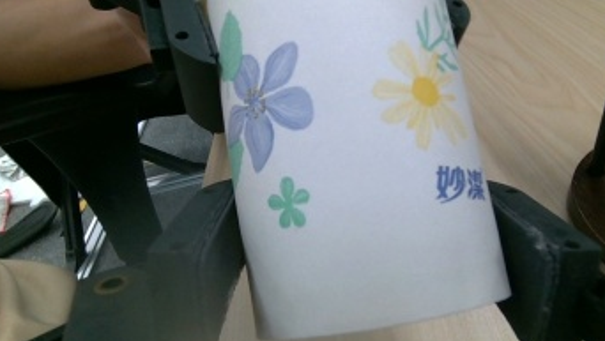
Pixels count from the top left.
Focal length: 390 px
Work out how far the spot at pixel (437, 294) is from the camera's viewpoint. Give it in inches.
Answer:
2.3 in
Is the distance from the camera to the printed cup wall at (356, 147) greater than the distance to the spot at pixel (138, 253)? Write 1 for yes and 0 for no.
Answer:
0
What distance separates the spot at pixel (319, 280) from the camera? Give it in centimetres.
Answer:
6.2 cm
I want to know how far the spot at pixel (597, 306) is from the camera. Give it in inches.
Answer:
2.4 in
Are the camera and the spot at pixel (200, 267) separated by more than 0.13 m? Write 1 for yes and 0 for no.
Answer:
0
